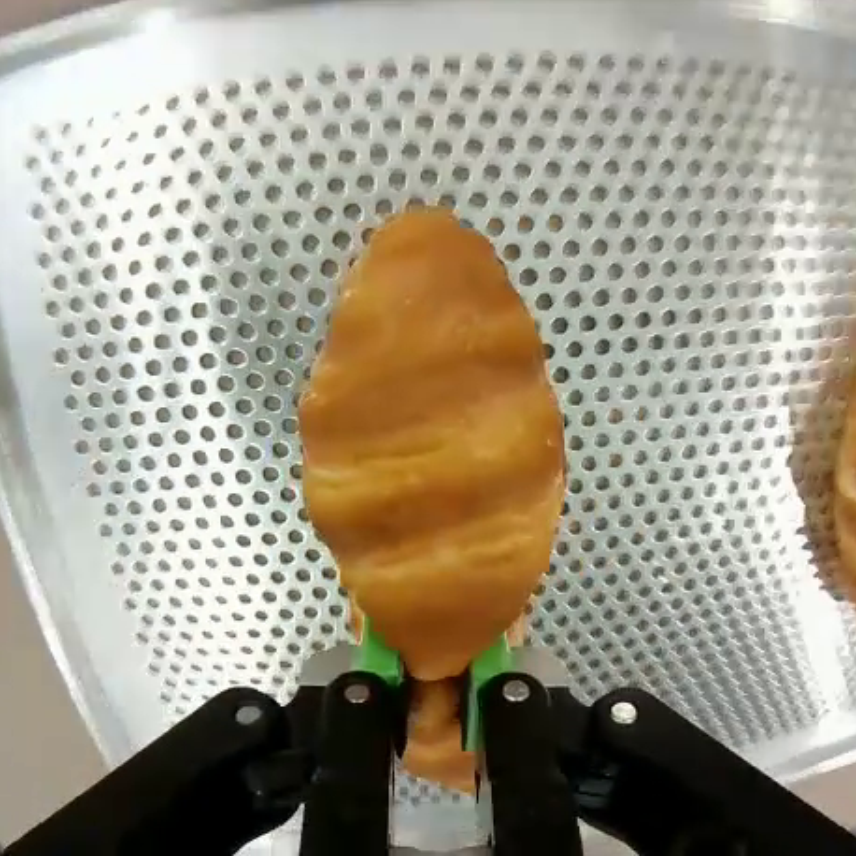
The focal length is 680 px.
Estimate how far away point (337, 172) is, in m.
0.16
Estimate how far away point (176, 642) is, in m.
0.21
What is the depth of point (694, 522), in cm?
20.6
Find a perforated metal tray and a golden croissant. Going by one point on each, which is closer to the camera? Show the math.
Perforated metal tray: at (701, 159), depth ≈ 16.7 cm
Golden croissant: at (427, 412), depth ≈ 11.1 cm
Compare the depths: 11.1 < 16.7
Closer to the camera: golden croissant
